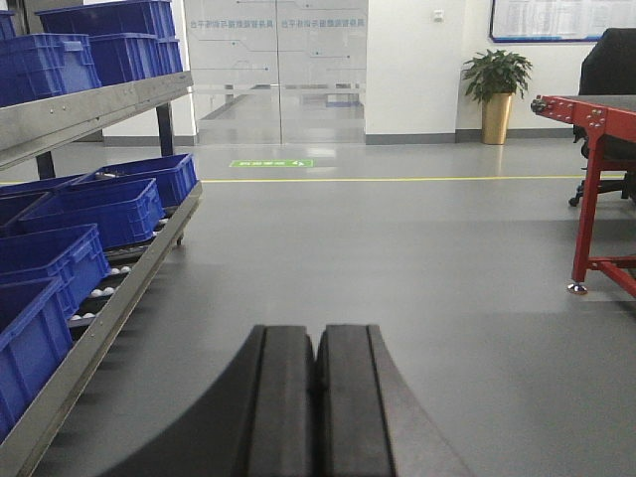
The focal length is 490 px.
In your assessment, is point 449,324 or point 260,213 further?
point 260,213

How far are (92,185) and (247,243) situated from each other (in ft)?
2.752

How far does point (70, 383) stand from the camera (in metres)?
1.068

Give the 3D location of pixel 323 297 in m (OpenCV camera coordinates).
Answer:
(0.058, 0.340, 2.065)

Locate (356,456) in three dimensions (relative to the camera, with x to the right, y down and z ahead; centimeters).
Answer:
(0.7, 3.9, 8.0)

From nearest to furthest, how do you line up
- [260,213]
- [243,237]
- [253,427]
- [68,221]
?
[253,427] < [68,221] < [243,237] < [260,213]

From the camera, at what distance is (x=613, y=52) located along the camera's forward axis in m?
3.166

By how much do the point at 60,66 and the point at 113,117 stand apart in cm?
20.1

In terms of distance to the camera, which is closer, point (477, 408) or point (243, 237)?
point (477, 408)

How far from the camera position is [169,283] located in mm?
2209

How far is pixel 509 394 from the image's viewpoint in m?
1.498

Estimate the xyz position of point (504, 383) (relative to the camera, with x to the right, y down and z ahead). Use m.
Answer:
(0.604, 0.518, 1.544)

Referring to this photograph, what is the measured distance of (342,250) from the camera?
8.292ft

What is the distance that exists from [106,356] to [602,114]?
202.9 centimetres

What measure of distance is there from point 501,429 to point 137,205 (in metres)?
1.353

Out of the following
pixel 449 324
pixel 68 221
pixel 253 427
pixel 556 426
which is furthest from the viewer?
pixel 449 324

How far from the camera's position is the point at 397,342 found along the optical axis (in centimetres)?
175.4

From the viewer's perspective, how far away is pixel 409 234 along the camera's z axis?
9.011 feet

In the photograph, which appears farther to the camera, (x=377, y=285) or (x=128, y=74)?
(x=377, y=285)

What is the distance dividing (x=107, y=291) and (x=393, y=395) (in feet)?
4.885

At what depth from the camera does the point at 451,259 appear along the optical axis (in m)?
2.414

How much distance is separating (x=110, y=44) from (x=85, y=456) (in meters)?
1.197

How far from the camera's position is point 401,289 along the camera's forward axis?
212.5 cm
